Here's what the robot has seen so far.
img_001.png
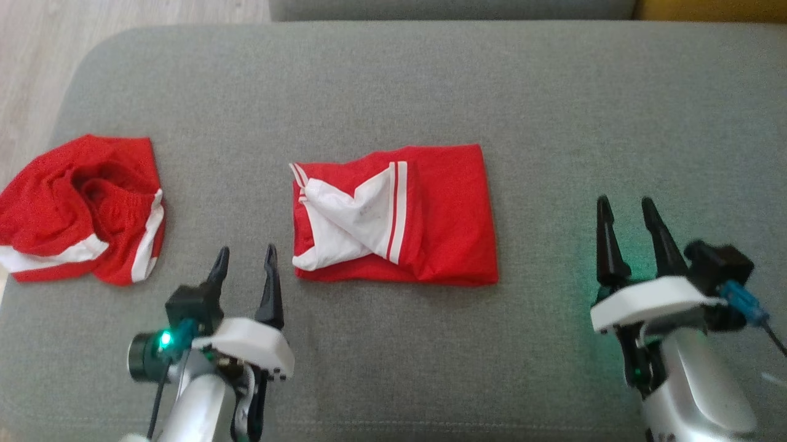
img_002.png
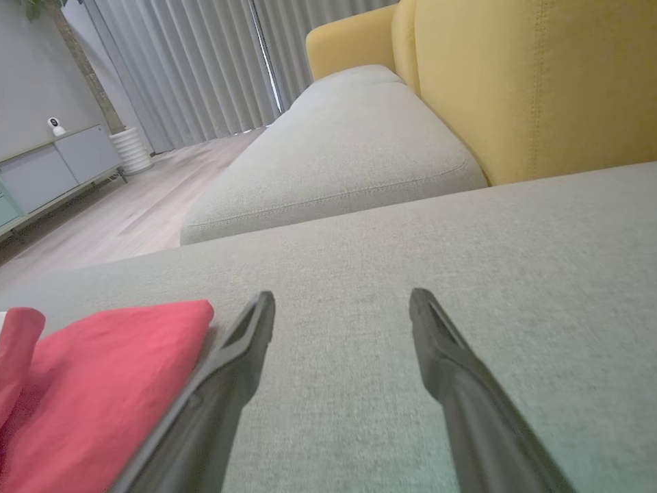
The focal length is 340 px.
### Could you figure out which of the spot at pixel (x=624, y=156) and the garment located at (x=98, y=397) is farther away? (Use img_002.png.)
the spot at pixel (x=624, y=156)

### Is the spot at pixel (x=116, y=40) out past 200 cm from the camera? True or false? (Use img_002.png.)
true

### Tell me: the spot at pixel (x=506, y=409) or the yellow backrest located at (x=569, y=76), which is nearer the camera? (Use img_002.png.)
the spot at pixel (x=506, y=409)

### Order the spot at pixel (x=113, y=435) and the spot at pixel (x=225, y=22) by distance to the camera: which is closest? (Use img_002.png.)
the spot at pixel (x=113, y=435)

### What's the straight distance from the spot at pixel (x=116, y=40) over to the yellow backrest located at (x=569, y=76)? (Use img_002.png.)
420.8 cm

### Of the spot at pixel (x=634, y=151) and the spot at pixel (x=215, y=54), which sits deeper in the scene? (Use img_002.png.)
the spot at pixel (x=215, y=54)

